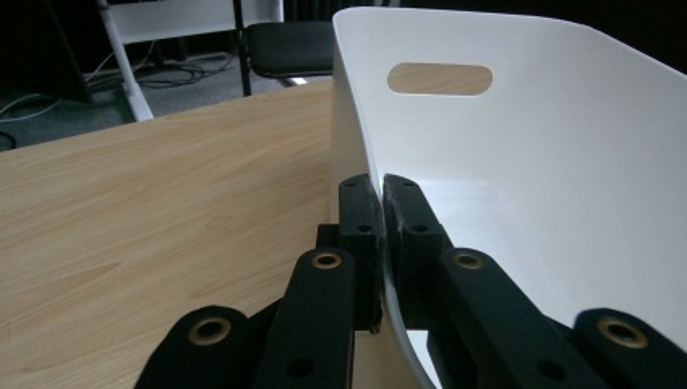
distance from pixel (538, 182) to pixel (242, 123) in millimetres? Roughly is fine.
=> 304
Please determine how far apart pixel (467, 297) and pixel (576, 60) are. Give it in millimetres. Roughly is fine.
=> 265
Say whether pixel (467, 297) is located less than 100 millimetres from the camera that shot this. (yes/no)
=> Yes
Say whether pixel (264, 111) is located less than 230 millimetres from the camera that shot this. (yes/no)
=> No
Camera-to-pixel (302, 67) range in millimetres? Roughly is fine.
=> 994
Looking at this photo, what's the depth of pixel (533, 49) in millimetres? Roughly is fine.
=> 263
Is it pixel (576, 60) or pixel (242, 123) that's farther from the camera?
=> pixel (242, 123)
